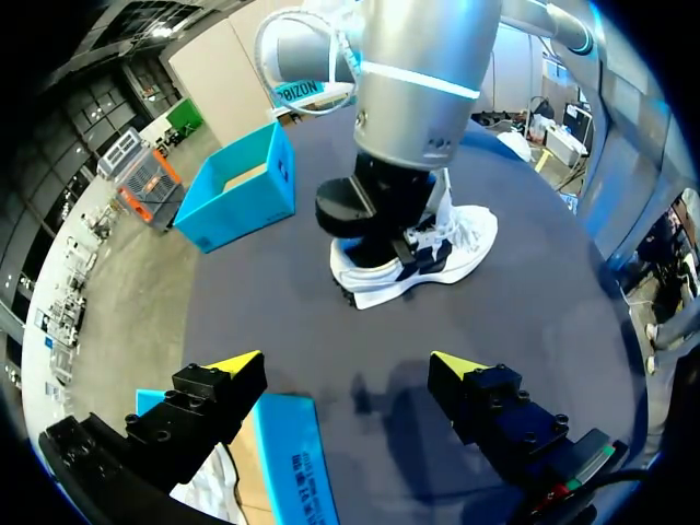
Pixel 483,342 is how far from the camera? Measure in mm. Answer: The depth is 287 mm.
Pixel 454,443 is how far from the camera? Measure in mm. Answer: The depth is 223 mm.
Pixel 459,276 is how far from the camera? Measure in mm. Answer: The depth is 338 mm.
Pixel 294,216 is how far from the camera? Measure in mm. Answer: The depth is 541 mm.
